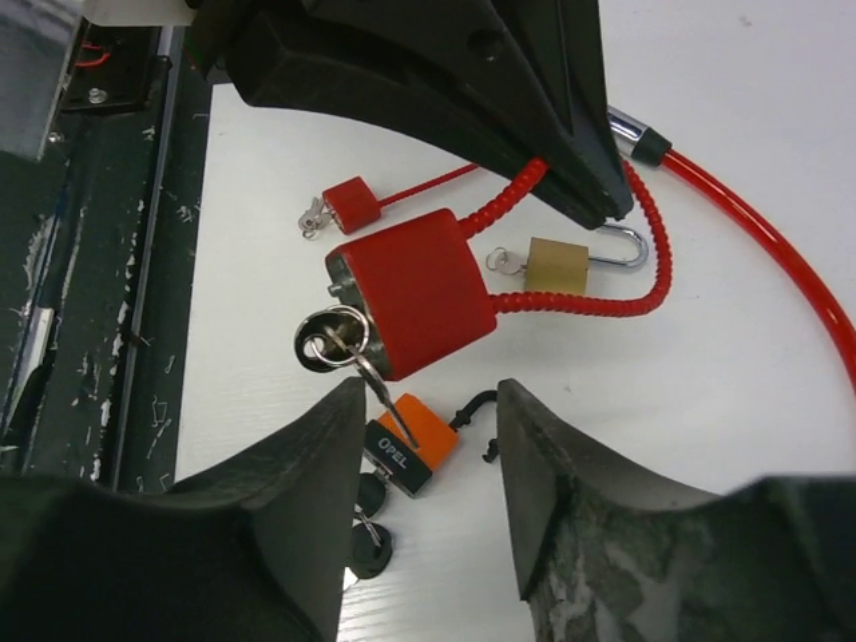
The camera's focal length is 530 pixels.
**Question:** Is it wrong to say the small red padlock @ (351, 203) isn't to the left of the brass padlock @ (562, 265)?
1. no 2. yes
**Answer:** 2

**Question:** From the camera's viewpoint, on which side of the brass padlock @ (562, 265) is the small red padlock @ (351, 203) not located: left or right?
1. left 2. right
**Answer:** 2

